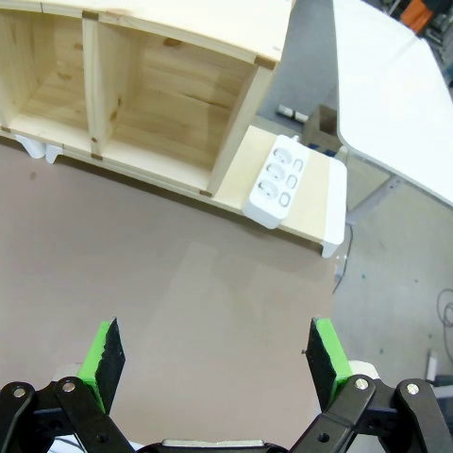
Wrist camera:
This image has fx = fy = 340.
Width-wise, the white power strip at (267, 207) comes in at 69 millimeters.
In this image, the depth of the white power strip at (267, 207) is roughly 530 millimeters.
